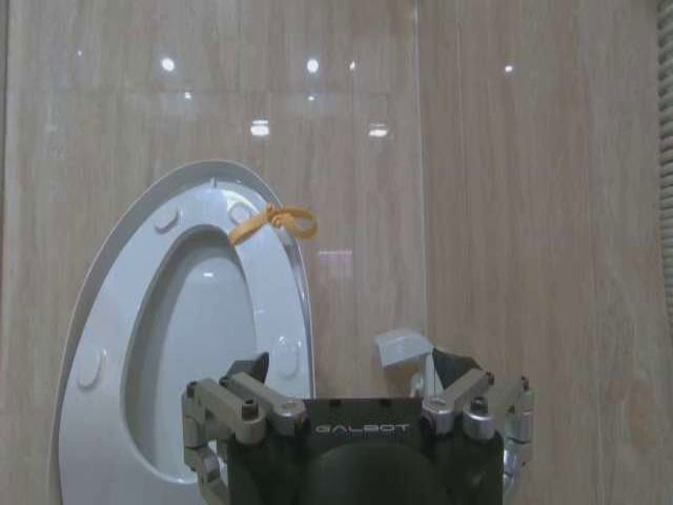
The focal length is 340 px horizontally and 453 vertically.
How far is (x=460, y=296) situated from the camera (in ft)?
2.350

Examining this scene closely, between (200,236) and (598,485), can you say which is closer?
(598,485)

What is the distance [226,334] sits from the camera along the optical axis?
578mm

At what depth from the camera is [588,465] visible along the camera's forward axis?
0.376 metres

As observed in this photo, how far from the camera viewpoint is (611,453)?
0.346 m

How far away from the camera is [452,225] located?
2.479 ft

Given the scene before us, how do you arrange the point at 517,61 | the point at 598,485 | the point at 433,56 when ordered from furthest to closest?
the point at 433,56, the point at 517,61, the point at 598,485

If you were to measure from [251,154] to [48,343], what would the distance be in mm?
612

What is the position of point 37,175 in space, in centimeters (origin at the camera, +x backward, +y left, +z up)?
(-87.1, 77.8, 15.7)

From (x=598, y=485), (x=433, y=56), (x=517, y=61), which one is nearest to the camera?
(x=598, y=485)

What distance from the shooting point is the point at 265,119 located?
3.063ft

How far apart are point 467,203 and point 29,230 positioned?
1.049 meters

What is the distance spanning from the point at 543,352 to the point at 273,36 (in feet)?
2.847

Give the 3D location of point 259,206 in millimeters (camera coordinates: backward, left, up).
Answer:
(-595, 142, 66)

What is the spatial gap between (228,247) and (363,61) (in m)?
0.602

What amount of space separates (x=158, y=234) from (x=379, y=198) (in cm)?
55.8

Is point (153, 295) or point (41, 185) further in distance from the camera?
point (41, 185)

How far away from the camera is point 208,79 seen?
3.029ft

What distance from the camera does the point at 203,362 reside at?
57.0 centimetres

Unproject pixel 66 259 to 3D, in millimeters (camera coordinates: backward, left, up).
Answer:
(-859, 694, -4)

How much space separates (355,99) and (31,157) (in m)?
0.852

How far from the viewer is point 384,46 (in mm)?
976

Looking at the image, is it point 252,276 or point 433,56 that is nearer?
point 252,276
